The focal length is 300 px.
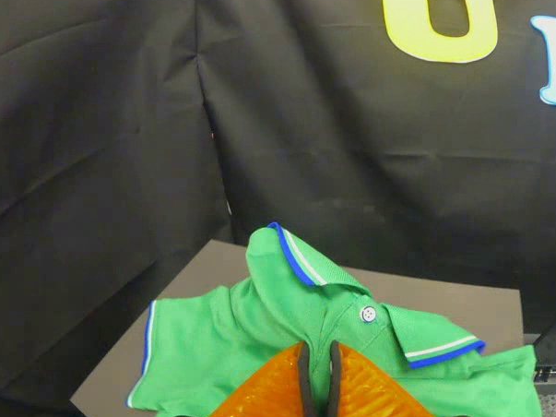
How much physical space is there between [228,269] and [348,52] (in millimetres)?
620

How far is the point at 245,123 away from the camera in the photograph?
0.757 metres

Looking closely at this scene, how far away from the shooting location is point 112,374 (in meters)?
0.228

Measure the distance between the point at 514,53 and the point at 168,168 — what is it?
3.067 feet

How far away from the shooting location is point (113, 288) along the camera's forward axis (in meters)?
0.634

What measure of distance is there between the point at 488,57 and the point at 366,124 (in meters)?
0.386

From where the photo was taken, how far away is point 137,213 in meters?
0.670

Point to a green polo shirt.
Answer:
[245, 335]

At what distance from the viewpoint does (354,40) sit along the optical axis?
0.588m

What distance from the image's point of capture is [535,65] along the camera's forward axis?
428mm

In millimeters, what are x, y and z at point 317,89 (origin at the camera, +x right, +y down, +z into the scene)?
(88, -342, 681)

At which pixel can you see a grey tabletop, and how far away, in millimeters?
(456, 307), 230 millimeters

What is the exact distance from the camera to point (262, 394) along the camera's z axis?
8.9 cm

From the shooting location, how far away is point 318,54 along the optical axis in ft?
2.080

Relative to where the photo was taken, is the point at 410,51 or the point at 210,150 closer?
the point at 410,51

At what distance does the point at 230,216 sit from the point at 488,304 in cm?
77.5

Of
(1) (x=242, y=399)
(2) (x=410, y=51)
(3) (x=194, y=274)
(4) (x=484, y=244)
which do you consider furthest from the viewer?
(4) (x=484, y=244)

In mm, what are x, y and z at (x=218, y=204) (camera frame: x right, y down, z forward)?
(-176, -15, 857)

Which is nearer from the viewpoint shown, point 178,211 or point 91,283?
point 91,283
